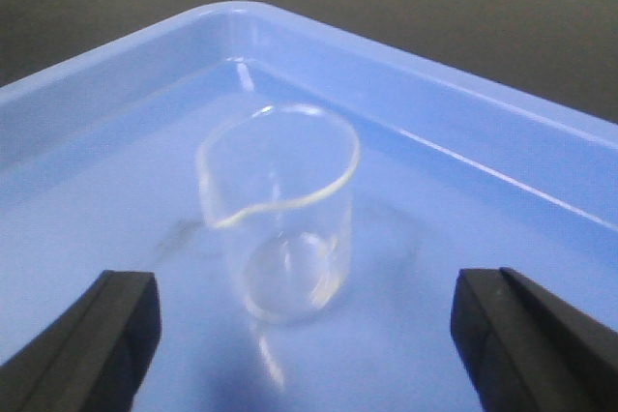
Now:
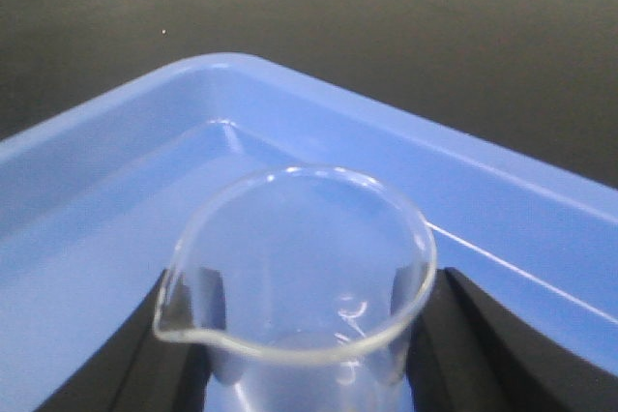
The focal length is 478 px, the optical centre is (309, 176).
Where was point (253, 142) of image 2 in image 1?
[264, 78]
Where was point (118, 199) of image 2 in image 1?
[150, 119]
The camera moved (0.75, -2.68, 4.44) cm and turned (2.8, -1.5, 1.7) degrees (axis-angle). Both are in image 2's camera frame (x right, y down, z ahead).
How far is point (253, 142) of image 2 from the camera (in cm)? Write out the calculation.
Match in image 1: (264, 78)
Lens distortion: small
Corrected for the turn = (264, 78) rotated by (-2.8, 1.5, -1.7) degrees = (274, 103)
Parallax in y = 103 - 142 = -39 px
Pixels from centre = 103 - 176 = -73 px
Depth = (focal length * move down - pixels from centre * move ahead) / parallax = (478 * (-2.68) - (-73) * 4.44) / (-39) = (-1281.04 - (-324.12)) / (-39) = -956.92 / (-39) = 24.5 cm
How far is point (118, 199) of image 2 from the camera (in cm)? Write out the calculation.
Match in image 1: (150, 119)
Lens distortion: small
Corrected for the turn = (150, 119) rotated by (-2.8, 1.5, -1.7) degrees = (163, 147)
Parallax in y = 147 - 199 = -52 px
Pixels from centre = 147 - 176 = -29 px
Depth = (focal length * move down - pixels from centre * move ahead) / parallax = (478 * (-2.68) - (-29) * 4.44) / (-52) = (-1281.04 - (-128.76)) / (-52) = -1152.28 / (-52) = 22.2 cm
